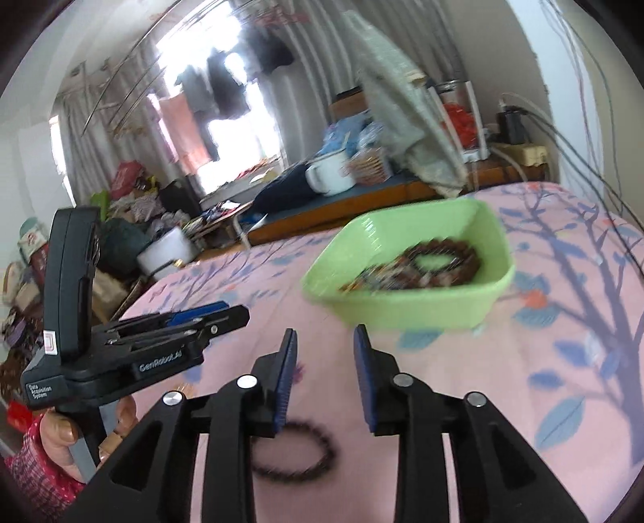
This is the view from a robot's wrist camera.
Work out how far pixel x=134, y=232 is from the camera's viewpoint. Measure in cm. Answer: 139.9cm
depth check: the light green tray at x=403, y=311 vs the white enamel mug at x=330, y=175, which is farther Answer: the white enamel mug
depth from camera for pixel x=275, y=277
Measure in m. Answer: 0.382m
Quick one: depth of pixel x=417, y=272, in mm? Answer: 224mm
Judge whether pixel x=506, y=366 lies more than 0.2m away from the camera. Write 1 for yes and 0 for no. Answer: 0
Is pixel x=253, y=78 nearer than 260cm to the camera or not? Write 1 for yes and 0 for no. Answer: 1
